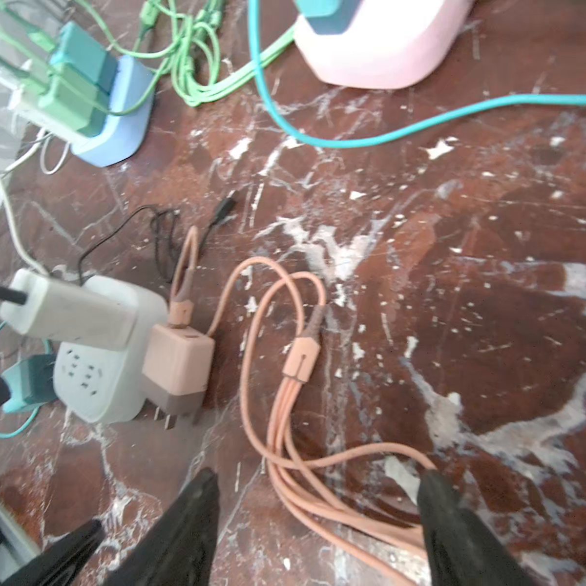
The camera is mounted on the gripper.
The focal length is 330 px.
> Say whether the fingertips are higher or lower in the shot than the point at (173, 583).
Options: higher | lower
higher
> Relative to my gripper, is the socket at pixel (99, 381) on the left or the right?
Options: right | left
left
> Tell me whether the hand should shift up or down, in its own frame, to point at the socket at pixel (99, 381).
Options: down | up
down
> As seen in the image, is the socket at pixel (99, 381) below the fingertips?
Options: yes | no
no
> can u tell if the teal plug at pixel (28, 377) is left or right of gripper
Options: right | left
left
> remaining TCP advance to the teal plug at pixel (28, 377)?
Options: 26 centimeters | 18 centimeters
18 centimeters
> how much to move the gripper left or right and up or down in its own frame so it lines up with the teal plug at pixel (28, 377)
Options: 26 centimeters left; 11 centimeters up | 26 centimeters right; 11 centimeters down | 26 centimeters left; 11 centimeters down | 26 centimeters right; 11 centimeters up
26 centimeters left; 11 centimeters down
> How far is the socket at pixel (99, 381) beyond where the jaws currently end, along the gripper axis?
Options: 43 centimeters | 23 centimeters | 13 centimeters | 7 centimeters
13 centimeters
